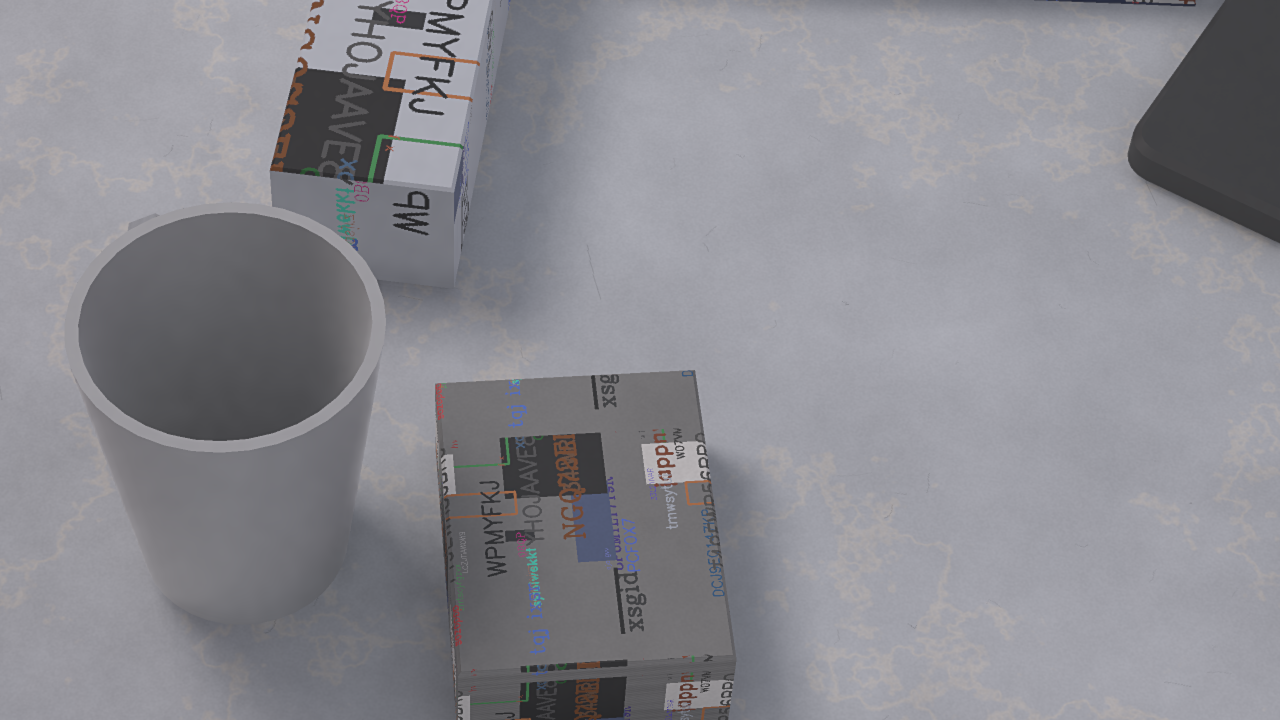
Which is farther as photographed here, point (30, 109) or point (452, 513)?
point (30, 109)

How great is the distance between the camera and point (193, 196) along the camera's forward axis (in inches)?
31.42

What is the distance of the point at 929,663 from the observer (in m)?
0.72

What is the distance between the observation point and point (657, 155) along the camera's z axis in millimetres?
815

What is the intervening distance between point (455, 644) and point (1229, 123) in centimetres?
27.0

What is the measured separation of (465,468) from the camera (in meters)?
0.71

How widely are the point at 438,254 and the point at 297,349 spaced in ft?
0.23

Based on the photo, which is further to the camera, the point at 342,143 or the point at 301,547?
the point at 342,143

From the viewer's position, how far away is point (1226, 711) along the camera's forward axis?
71.6 centimetres

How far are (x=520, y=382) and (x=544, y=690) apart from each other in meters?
0.08

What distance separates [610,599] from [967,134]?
7.86 inches

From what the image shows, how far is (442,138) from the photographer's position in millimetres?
762

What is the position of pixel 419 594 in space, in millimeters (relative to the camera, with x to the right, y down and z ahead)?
(-52, 56, 725)

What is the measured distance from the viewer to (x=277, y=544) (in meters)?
0.69

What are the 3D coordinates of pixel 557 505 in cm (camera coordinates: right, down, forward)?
(-1.9, 3.4, 70.8)

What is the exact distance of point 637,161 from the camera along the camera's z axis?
813 millimetres

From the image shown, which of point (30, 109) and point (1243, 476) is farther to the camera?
point (30, 109)
